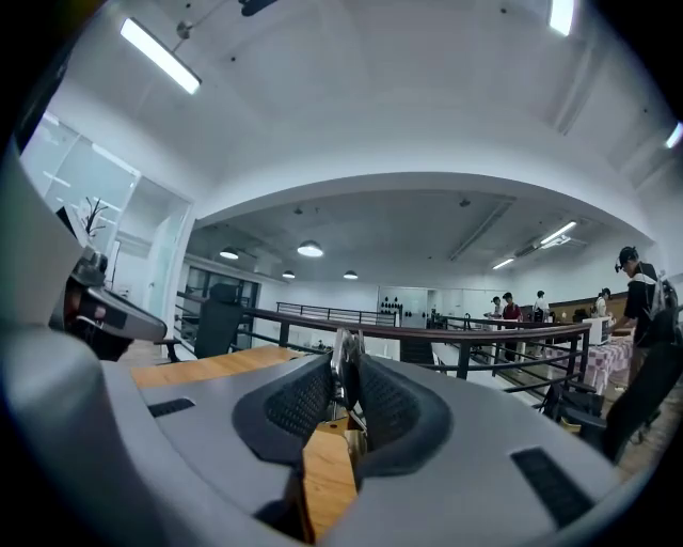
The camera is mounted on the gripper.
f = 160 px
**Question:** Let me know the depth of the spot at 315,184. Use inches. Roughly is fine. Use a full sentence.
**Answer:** Looking through the camera, the spot at 315,184 is about 74 inches away.

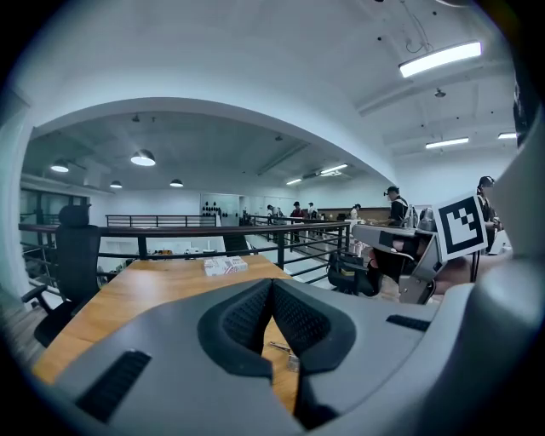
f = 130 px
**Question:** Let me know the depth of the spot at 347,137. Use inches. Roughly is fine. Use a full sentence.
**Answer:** Looking through the camera, the spot at 347,137 is about 103 inches away.

